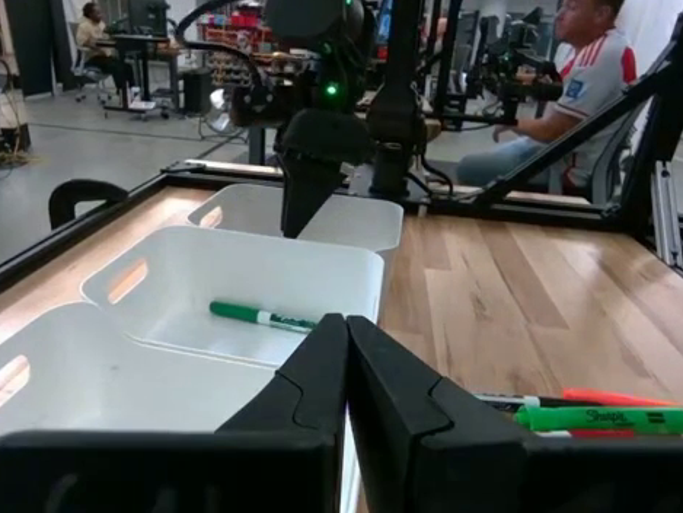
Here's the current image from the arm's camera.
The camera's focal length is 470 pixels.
Prompt: Compute the x-y correction (tool frame, no approach) needed to point the gripper at the green marker located at column 664, row 420. Answer in inches. Answer in JSON. Use signs: + is left and up.
Response: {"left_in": -8.5, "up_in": -5.7}

Prompt: How far forward until the jaws are level with the green marker located at column 664, row 420, in inches? Answer in JSON.
Response: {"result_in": 5.8}

